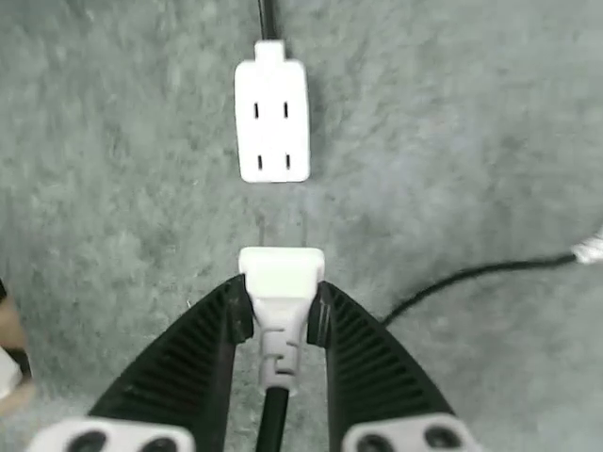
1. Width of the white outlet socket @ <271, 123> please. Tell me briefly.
About 29 mm.
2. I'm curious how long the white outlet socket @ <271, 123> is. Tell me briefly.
around 55 mm
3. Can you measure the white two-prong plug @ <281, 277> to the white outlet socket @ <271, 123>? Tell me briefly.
Looks like 75 mm.
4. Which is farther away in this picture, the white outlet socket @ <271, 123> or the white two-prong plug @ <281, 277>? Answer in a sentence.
The more distant is the white outlet socket.
